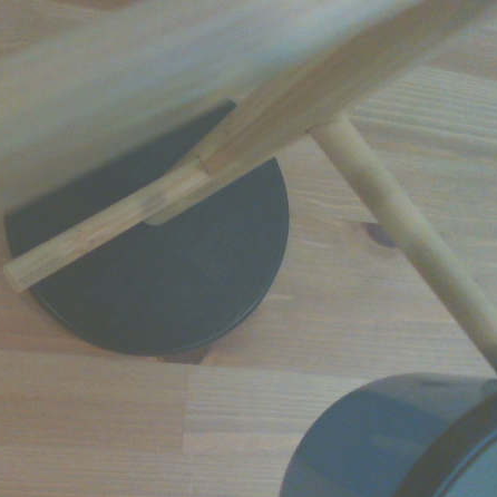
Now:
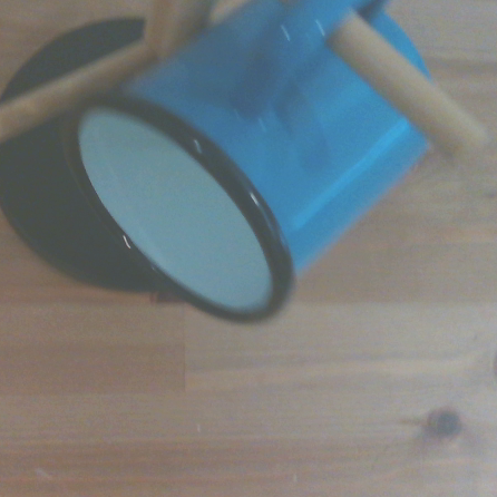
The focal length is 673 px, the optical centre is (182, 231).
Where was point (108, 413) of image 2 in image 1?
[106, 466]
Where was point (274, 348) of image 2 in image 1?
[267, 415]
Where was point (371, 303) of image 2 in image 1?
[360, 380]
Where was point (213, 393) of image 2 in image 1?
[206, 454]
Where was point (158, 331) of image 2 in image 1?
[162, 389]
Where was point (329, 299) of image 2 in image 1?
[323, 372]
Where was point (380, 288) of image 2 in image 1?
[370, 366]
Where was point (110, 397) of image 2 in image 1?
[110, 450]
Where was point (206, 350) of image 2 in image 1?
[205, 412]
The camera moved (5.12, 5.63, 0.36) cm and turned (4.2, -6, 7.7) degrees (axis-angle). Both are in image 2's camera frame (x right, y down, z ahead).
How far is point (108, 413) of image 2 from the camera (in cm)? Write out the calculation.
In image 1: (106, 466)
Lens distortion: small
Corrected for the turn = (106, 466) rotated by (-4.2, 6, -7.7) degrees = (212, 525)
Shift in y = 525 − 413 = 112 px
Pixels from centre = 525 − 231 = 294 px
Depth = (focal length × move down − pixels from centre × move ahead) ÷ shift = (673 × 5.63 − 294 × 0.36) ÷ 112 = (3788.99 − 105.84) ÷ 112 = 3683.15 ÷ 112 = 32.9 cm
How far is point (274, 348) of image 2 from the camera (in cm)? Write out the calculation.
In image 1: (267, 415)
Lens distortion: small
Corrected for the turn = (267, 415) rotated by (-4.2, 6, -7.7) degrees = (371, 455)
Shift in y = 455 − 348 = 107 px
Pixels from centre = 455 − 231 = 224 px
Depth = (focal length × move down − pixels from centre × move ahead) ÷ shift = (673 × 5.63 − 224 × 0.36) ÷ 107 = (3788.99 − 80.64) ÷ 107 = 3708.35 ÷ 107 = 34.7 cm
